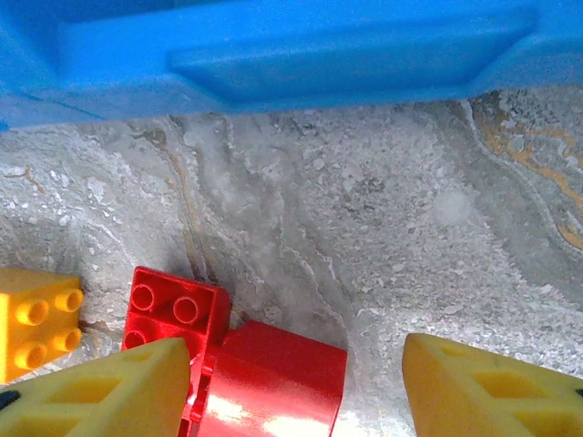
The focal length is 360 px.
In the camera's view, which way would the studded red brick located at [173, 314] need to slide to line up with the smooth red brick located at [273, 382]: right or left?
right
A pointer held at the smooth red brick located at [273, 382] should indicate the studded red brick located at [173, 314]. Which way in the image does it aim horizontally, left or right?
left
